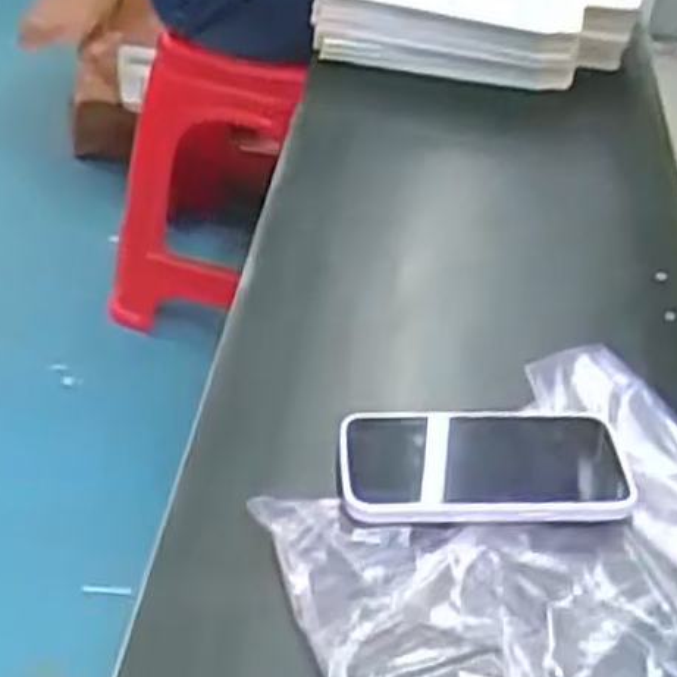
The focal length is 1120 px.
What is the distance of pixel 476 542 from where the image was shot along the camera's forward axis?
0.551 meters

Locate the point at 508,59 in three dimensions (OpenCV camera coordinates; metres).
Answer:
(0.139, -0.229, 0.914)

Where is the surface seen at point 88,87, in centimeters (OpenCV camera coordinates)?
(-45.8, -46.1, 205.3)

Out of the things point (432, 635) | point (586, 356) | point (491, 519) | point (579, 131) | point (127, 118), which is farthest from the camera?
point (127, 118)

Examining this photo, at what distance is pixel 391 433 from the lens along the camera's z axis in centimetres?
60.0

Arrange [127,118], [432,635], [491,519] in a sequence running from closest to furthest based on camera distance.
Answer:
[432,635], [491,519], [127,118]

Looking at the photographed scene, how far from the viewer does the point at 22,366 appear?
1.724 meters

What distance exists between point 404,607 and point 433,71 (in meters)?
0.549

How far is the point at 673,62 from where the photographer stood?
3.321ft

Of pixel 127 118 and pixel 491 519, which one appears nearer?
pixel 491 519

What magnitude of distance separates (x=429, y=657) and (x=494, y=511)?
0.295ft

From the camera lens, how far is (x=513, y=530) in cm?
55.8

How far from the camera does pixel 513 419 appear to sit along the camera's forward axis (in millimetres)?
614

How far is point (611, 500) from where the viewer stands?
0.572 metres

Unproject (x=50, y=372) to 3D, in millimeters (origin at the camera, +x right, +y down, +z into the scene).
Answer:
(-442, 52, 1718)

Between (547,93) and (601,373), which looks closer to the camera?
(601,373)

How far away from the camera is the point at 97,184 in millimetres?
1998

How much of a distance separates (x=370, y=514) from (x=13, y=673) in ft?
3.616

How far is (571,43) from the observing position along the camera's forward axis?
89.3 centimetres

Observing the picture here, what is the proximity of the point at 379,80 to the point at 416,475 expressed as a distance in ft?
1.531

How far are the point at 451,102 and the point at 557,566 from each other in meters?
0.493

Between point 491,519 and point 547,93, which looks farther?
point 547,93

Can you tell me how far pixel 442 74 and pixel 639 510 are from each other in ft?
1.605
